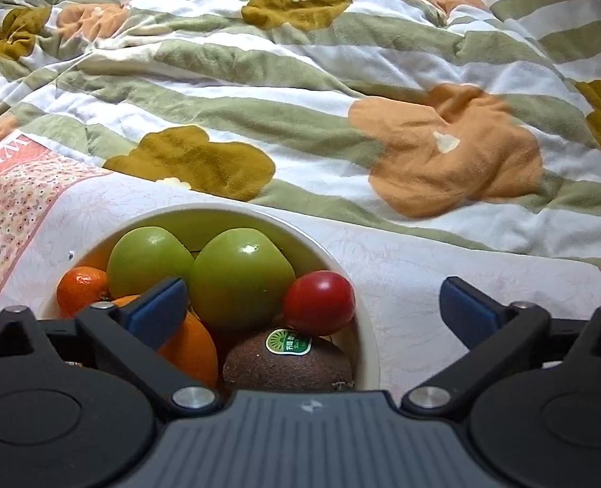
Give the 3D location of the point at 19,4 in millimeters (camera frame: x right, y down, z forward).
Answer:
(-919, -720, 869)

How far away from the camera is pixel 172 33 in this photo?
75.1 centimetres

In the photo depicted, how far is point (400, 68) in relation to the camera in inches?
23.02

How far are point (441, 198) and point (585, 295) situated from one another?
11.09 inches

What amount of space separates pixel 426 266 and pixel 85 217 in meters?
0.26

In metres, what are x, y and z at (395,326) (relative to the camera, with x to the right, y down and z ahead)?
(0.054, 0.048, 0.222)

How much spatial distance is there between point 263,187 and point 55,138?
1.564ft

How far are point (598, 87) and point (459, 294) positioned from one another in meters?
0.71

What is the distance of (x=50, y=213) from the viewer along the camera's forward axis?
0.973 feet

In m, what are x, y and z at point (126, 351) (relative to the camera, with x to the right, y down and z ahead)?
(-0.035, 0.023, 0.074)

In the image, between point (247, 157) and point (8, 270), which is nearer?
point (8, 270)

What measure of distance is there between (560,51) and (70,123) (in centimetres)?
100.6

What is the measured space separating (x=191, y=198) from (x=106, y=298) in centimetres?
13.2

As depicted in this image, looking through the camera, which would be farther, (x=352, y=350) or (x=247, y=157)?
(x=247, y=157)

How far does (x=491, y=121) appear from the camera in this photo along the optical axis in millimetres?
507

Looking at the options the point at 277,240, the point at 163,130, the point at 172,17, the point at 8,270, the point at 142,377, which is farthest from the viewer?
the point at 172,17

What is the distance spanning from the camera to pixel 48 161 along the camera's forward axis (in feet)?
1.20

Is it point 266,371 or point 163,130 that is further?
point 163,130

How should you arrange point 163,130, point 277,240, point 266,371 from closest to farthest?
point 266,371, point 277,240, point 163,130

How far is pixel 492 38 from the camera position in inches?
22.09

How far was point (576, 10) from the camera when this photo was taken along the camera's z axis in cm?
57.6

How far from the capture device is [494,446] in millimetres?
47

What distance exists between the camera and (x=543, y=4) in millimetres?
626
